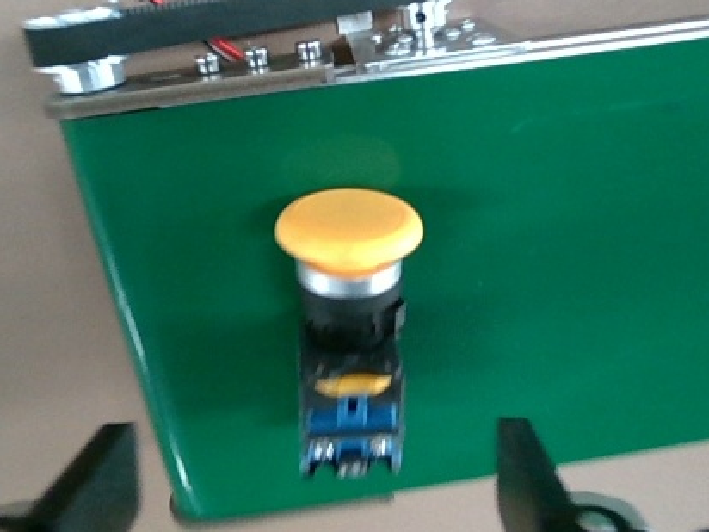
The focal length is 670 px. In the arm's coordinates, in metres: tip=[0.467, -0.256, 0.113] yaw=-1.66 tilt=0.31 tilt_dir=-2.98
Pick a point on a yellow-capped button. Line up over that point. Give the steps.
Yellow-capped button: pixel (350, 319)
Spot straight below the gripper: (317, 372)
Offset right in the image ≈ 0.010 m
Offset up in the image ≈ 0.016 m
Image right, in the arm's axes = (cos(yaw), sin(yaw)) = (cos(-1.66), sin(-1.66)) = (-0.089, -0.996)
Image up, in the arm's axes = (-sin(yaw), cos(yaw)) = (0.996, -0.089)
Move = offset right × image right + offset up × image up = 0.010 × (-0.089, -0.996) + 0.016 × (0.996, -0.089) = (0.015, -0.011) m
New position = tip + move = (0.467, -0.256) + (0.015, -0.011) = (0.482, -0.267) m
Length of the move = √(0.015² + (-0.011)²) = 0.019 m
Lined up before the move (within 0.02 m)? 0.019 < 0.02, so yes
